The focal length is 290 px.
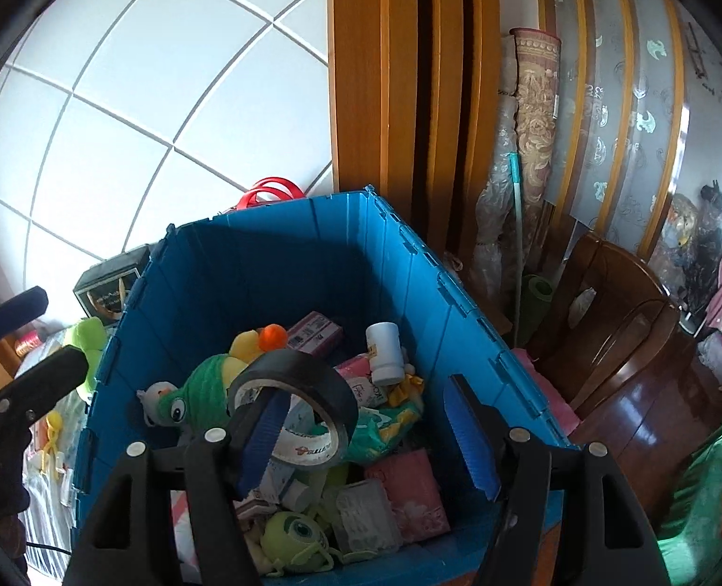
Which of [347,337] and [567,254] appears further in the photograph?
[567,254]

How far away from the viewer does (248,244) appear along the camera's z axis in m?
0.534

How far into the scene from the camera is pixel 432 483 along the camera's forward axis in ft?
0.895

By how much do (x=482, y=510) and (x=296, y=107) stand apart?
90.2 cm

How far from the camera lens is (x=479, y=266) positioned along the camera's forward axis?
1062 mm

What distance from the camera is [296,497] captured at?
222 mm

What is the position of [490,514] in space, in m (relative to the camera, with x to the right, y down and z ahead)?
(0.129, 0.220, 0.205)

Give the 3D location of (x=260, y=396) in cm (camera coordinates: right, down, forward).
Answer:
(-3.7, 3.7, 9.6)

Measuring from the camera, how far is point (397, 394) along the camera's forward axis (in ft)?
1.211

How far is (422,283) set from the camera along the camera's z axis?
34.7 cm

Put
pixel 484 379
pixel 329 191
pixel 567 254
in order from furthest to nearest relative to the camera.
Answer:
pixel 567 254 → pixel 329 191 → pixel 484 379

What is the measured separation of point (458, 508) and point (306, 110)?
0.897 metres

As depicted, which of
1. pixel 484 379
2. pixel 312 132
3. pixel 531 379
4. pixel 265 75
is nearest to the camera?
pixel 531 379

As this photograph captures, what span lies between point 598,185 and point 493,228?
1.740ft

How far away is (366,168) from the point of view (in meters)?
0.735

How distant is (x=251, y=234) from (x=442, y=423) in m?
0.462

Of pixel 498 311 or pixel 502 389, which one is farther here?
pixel 498 311

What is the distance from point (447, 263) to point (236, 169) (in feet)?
2.489

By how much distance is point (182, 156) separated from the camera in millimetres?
613

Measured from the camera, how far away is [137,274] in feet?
2.028

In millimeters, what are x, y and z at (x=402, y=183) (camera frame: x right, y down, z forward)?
(115, -303, 758)

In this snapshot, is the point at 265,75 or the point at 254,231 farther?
the point at 265,75

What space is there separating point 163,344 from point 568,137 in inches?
55.09
